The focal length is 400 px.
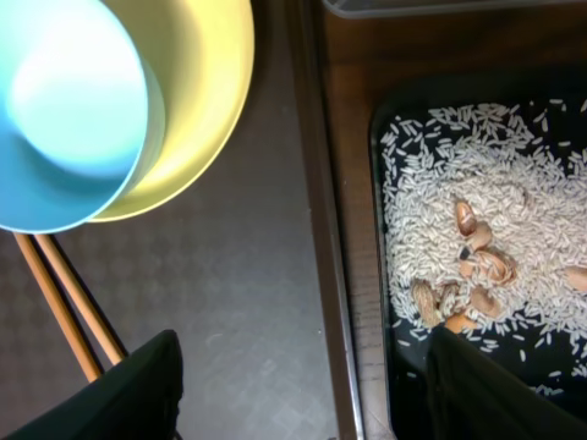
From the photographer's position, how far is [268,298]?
234 millimetres

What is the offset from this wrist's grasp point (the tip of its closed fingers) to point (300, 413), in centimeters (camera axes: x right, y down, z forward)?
(0.3, 8.3, 14.4)

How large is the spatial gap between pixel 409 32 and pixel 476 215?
10.5cm

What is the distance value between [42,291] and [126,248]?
6.4 centimetres

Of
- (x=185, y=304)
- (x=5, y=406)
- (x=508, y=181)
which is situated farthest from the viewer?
(x=5, y=406)

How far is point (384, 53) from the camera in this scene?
21.3 cm

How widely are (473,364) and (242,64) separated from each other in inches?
7.22

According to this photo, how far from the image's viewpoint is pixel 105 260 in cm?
24.3

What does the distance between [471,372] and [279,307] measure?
16.9 centimetres

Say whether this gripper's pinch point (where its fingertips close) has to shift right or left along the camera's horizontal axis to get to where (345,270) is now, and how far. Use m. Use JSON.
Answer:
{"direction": "right", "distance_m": 0.029}

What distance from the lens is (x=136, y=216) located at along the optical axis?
0.781ft

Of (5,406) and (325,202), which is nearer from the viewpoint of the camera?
(325,202)

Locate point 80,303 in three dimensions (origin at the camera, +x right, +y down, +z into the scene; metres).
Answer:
(-0.131, 0.052, 0.244)

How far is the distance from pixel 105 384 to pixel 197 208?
171 millimetres

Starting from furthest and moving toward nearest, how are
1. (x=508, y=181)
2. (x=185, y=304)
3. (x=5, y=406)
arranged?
(x=5, y=406) → (x=185, y=304) → (x=508, y=181)

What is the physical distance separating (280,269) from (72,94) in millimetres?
159

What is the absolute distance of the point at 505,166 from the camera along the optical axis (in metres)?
0.210

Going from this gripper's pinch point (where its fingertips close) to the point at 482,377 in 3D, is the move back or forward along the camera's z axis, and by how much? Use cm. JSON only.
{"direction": "back", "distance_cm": 2.6}

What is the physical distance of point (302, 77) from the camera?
0.219m

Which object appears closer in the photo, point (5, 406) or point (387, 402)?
point (387, 402)

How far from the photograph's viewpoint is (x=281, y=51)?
8.61 inches

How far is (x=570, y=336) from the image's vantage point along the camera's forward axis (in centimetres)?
21.7

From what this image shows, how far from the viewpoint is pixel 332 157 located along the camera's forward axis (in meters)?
0.222

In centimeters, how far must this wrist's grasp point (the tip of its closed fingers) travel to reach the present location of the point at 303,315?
14.0

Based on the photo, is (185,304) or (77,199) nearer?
(77,199)

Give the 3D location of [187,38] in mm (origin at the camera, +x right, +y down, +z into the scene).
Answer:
(-59, -102, 221)

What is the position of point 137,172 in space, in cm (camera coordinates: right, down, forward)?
(-7.6, -2.3, 19.5)
